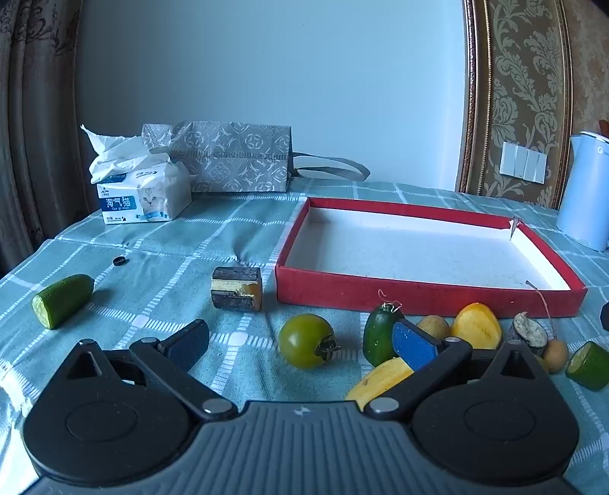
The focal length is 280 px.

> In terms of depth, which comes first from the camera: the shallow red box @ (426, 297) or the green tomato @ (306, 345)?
green tomato
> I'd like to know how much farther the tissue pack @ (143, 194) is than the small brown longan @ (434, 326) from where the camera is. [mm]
190
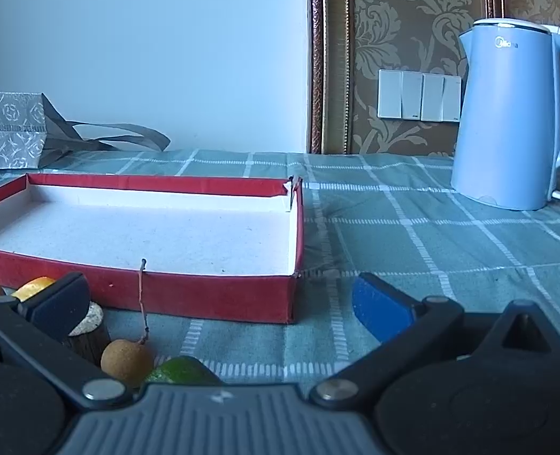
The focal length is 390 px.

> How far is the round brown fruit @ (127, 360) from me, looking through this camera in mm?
181
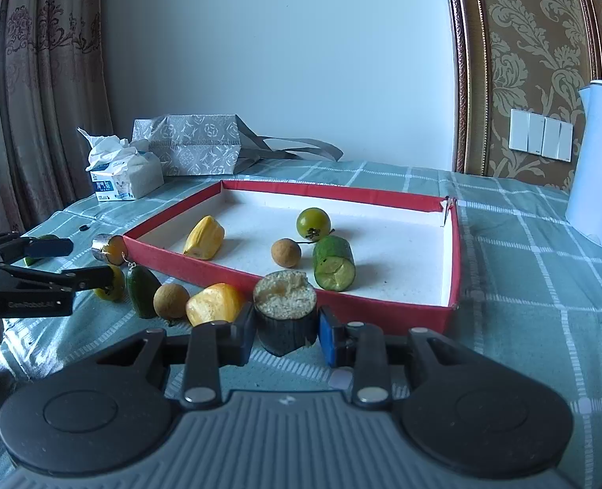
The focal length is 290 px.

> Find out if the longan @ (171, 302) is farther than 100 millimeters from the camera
yes
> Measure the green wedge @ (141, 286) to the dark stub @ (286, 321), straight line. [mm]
153
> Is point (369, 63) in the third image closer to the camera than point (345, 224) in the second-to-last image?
no
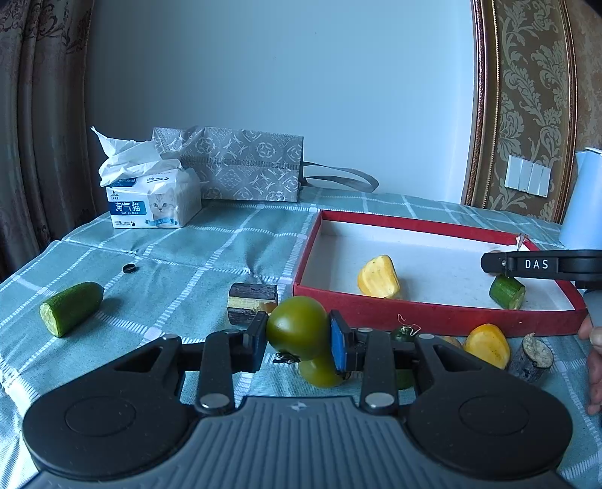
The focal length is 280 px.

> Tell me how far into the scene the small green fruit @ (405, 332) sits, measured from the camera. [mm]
156
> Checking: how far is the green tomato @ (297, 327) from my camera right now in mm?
132
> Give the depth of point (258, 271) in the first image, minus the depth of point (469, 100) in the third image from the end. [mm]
-255
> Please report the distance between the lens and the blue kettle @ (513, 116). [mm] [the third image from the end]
418
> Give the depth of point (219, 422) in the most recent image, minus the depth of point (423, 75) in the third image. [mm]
-528
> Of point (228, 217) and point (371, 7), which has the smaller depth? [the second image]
point (228, 217)
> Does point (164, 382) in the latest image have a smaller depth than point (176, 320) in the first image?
yes
